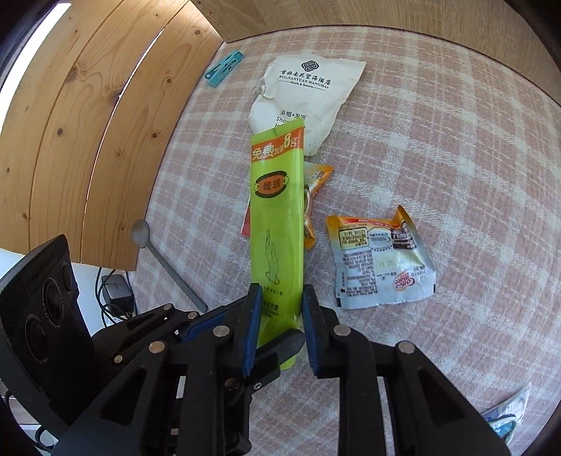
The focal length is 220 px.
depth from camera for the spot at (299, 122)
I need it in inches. 4.3 inches
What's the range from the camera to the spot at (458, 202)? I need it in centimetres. 9.6 centimetres
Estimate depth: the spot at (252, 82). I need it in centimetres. 17.9 centimetres
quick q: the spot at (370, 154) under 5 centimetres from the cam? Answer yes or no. no
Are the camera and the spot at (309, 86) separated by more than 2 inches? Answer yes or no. yes
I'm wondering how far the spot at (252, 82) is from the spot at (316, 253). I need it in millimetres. 180 millimetres
